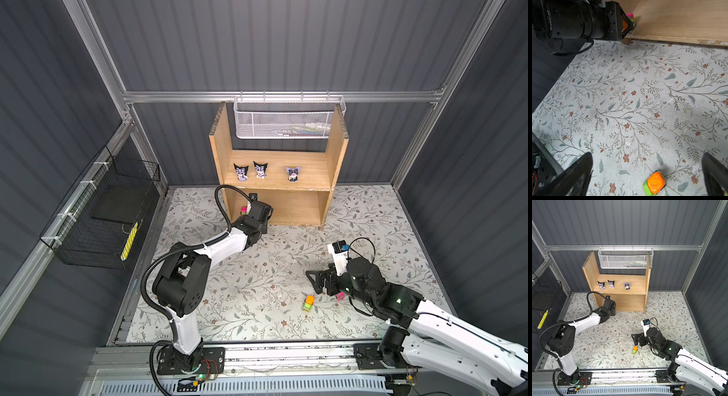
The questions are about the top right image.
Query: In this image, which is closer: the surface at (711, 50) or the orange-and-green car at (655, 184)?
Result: the orange-and-green car at (655, 184)
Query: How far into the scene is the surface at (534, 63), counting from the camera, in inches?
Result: 24 in
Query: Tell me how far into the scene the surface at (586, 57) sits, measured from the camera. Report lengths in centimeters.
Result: 58 cm
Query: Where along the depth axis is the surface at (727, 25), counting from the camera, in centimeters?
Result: 21 cm
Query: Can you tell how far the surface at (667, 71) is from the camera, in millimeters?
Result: 320 mm
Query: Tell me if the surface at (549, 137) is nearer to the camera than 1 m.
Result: yep
